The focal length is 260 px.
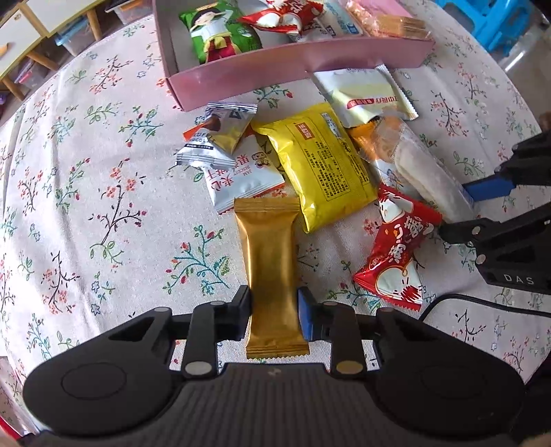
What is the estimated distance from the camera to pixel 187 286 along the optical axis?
16.5 cm

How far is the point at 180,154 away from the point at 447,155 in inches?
8.69

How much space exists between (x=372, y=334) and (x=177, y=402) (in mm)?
73

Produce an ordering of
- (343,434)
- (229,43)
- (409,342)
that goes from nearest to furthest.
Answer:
(343,434) → (409,342) → (229,43)

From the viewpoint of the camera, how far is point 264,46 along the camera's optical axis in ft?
0.53

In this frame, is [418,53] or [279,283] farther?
[418,53]

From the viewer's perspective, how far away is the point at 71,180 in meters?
0.17

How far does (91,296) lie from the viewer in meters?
0.16

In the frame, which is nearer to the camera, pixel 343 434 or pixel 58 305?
pixel 343 434

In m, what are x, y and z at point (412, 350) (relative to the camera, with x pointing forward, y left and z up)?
(0.062, -0.041, -0.035)

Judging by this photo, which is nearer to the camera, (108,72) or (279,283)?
(279,283)

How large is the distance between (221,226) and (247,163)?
0.151ft

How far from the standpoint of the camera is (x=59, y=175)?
0.17 meters

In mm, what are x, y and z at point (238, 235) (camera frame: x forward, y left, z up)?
(170, 24, -1)

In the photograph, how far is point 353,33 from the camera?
184 millimetres

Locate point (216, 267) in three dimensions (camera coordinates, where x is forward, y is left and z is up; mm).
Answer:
(168, 38, -23)

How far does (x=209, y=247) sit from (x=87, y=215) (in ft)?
0.37

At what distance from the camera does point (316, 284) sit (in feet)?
0.54

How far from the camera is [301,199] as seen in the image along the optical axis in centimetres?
15.9

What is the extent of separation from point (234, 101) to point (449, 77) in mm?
249

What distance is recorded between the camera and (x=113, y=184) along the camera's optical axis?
174 mm

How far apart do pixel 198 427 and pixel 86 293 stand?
18.1 centimetres

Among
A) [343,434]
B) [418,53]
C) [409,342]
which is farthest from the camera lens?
[418,53]
